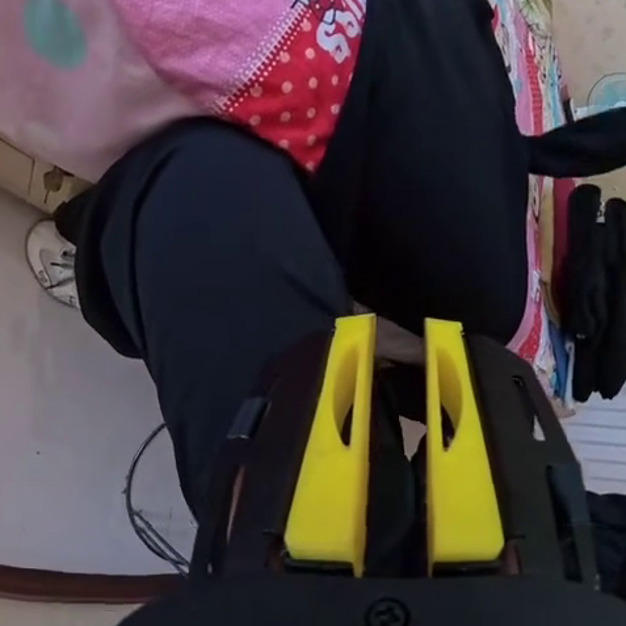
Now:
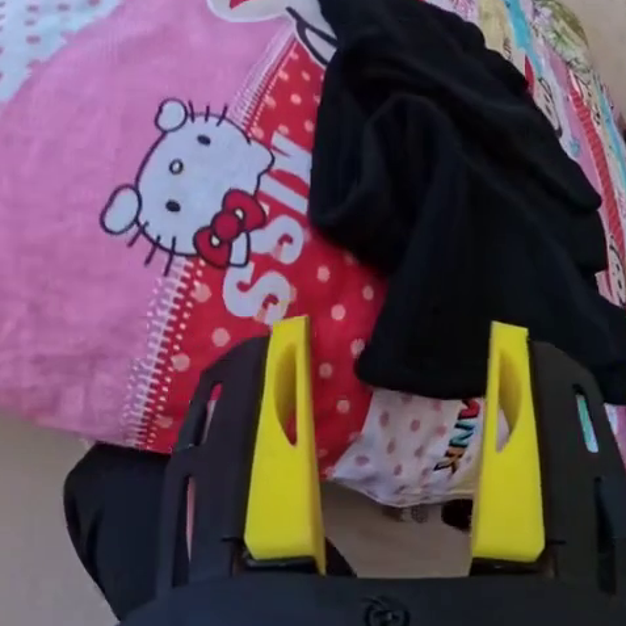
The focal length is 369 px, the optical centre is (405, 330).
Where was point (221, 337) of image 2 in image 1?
[309, 55]
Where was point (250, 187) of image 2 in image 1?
out of view
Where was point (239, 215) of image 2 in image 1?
[330, 3]
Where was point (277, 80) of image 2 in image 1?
out of view
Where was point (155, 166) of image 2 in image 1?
out of view
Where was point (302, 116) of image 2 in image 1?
out of view
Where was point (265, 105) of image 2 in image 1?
out of view
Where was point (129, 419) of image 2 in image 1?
[234, 81]
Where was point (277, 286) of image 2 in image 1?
[342, 46]
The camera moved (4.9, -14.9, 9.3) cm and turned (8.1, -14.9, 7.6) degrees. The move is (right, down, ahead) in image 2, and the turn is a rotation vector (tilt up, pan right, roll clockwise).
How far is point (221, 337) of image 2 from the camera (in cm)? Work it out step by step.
Same point in image 1: (309, 55)
Lens distortion: too large to triangulate
Depth by eye ≈ 14.5 cm
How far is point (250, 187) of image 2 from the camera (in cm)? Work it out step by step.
Same point in image 1: out of view, so can't triangulate
Depth by eye ≈ 15.7 cm
